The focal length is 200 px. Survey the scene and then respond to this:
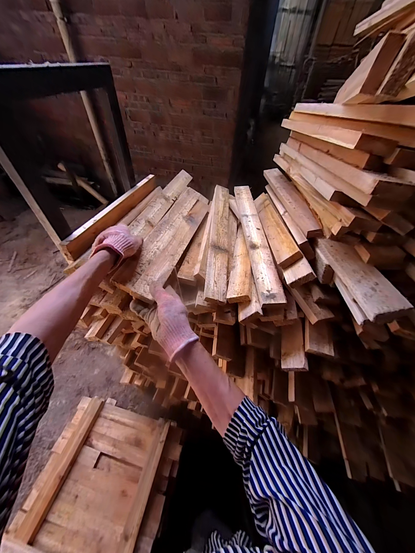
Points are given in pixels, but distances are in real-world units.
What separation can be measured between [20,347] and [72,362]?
1.381 metres

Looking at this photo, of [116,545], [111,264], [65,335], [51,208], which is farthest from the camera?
[116,545]

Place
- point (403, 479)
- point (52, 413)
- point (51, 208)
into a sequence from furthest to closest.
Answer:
1. point (52, 413)
2. point (403, 479)
3. point (51, 208)

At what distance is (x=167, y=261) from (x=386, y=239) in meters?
0.431

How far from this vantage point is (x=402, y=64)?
0.215 meters

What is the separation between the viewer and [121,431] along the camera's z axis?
872 millimetres

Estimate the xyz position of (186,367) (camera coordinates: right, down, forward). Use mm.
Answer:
(-35, 154, 335)

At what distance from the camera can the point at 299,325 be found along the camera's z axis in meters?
0.472

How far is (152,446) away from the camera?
79.9 centimetres

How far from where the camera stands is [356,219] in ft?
1.005

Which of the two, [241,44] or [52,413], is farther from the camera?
[241,44]

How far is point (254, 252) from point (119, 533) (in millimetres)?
1065

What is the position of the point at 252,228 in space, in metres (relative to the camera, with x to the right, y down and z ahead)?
(0.131, -0.139, 0.569)

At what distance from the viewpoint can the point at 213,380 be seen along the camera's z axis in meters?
0.326

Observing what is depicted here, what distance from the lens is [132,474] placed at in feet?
2.595

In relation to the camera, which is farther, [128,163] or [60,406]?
[60,406]

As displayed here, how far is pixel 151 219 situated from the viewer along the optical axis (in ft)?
1.898

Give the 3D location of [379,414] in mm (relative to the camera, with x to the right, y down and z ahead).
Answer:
(506, 407, 581)

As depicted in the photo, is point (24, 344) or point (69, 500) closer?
point (24, 344)

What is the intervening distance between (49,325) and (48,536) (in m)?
0.992

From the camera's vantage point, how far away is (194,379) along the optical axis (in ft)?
1.080

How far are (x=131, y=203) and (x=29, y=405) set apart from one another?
1.992 ft

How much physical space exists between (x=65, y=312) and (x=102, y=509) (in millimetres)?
943
